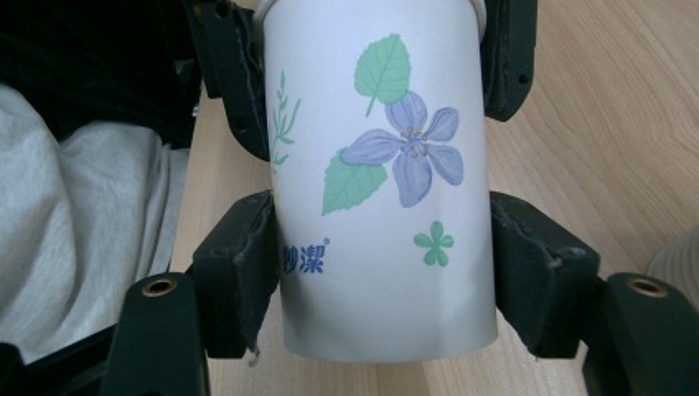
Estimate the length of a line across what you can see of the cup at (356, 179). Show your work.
Actual span ~ 4.7 cm
Edges: (272, 184), (486, 173)
Apparent span = sqrt((486 - 272)**2 + (184 - 173)**2) = 214 px
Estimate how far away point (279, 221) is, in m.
0.08
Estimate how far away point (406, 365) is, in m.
0.17
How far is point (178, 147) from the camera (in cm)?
32.6
